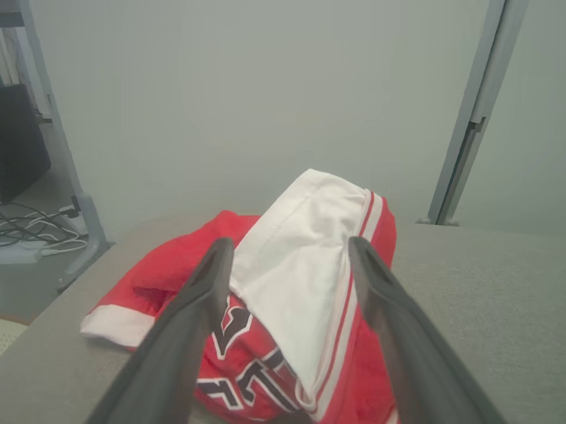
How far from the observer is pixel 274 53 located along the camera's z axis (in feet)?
1.94

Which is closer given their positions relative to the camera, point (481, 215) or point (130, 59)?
point (130, 59)

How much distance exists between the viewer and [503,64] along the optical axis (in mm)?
553

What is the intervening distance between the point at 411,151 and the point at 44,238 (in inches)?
46.57

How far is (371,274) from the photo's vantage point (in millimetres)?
83

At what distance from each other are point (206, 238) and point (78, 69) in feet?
2.12

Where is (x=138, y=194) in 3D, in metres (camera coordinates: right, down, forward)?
(-0.395, -0.049, 0.804)

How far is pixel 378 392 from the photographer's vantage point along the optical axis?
17.6 centimetres

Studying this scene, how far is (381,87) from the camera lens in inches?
23.65

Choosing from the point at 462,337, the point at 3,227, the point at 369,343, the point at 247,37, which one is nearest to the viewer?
the point at 369,343

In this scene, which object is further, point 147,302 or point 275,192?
point 275,192

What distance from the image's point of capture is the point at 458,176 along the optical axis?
0.68 metres

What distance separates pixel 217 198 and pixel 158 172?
0.16 meters

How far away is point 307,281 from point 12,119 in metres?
1.78

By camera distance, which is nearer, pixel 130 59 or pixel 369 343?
pixel 369 343

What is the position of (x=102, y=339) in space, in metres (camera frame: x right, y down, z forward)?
(-0.161, 0.114, 0.264)

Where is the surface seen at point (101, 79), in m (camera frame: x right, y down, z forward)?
(-0.413, -0.303, 0.657)

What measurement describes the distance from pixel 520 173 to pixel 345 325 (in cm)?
72.4

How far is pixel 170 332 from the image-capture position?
0.223ft

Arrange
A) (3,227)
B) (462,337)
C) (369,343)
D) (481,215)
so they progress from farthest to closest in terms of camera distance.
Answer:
(3,227) → (481,215) → (462,337) → (369,343)

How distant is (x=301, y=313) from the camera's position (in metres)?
0.17

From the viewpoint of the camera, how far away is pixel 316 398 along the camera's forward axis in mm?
150

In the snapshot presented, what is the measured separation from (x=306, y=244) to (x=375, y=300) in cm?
11.8
